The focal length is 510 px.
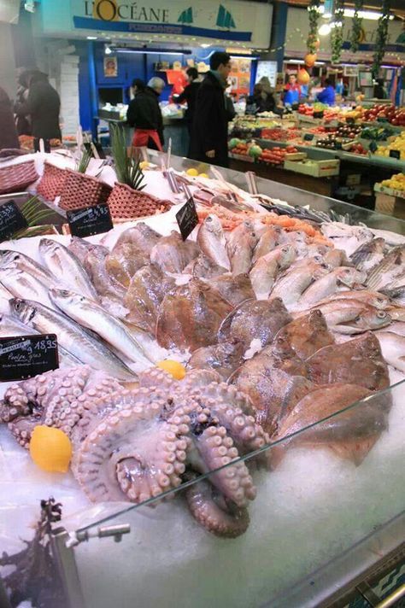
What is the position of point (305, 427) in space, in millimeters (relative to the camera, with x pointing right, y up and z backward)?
(292, -351, -1455)

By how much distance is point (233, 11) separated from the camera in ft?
52.5

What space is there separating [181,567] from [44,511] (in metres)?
0.37

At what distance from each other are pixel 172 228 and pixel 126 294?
40.6 inches

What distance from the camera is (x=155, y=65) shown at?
1712cm

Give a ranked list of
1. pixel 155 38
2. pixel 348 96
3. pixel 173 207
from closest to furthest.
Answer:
pixel 173 207 < pixel 155 38 < pixel 348 96

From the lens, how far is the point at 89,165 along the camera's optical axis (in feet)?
16.0

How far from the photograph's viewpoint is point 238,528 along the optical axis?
4.20 feet

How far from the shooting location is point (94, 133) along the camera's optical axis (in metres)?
16.2

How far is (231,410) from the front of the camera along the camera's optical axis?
1.35 m

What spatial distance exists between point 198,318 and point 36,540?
1.19 meters

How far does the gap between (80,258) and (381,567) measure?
209cm

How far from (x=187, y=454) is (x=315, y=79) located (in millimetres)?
22196

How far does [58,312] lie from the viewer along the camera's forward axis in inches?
85.7

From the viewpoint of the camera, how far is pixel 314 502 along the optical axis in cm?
140

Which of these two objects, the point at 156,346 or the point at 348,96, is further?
the point at 348,96

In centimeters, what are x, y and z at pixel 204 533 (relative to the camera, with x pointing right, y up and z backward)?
(1, -57, -127)

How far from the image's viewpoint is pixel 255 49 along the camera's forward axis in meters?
17.7

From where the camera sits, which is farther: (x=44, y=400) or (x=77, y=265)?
(x=77, y=265)

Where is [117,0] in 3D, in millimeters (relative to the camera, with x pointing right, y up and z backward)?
(-2290, 8182, -13805)

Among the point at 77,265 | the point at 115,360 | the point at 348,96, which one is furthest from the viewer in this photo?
the point at 348,96

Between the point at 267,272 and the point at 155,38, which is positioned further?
the point at 155,38

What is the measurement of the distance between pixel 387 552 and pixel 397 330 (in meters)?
0.97
